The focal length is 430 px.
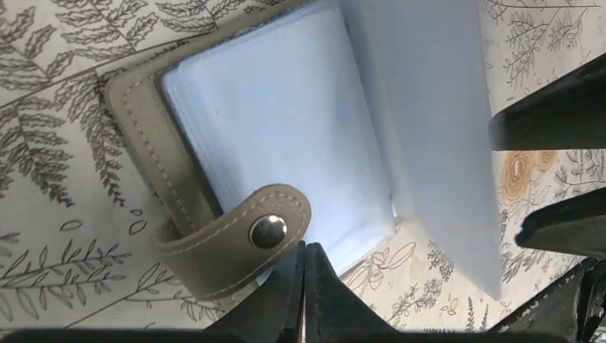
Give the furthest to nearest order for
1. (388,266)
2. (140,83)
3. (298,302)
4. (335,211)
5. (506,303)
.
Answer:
(506,303) → (388,266) → (335,211) → (140,83) → (298,302)

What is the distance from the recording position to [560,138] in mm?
130

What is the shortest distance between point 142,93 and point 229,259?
0.048m

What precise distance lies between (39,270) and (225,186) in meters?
0.052

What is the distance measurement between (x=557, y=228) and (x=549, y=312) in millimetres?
296

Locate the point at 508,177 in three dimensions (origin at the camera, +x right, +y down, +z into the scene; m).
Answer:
(0.123, 0.004, 0.255)

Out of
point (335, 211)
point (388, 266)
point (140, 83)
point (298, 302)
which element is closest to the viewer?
point (298, 302)

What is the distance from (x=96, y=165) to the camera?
0.112m

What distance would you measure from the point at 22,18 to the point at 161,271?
2.87 inches

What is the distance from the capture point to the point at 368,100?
16.0 centimetres

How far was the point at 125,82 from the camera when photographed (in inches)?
4.33

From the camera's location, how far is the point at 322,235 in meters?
0.155

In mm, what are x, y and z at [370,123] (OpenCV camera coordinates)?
(25, -18, 162)

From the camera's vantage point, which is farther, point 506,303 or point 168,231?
point 506,303

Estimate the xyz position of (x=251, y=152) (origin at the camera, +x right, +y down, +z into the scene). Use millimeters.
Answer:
(-15, -6, 130)

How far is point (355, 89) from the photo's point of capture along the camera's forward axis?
6.12 inches

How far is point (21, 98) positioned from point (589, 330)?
489 millimetres

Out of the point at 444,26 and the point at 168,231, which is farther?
the point at 444,26

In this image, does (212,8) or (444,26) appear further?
(444,26)

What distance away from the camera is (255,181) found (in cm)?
13.3

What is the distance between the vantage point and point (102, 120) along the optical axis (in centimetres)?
11.1

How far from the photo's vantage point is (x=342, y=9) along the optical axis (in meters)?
0.146
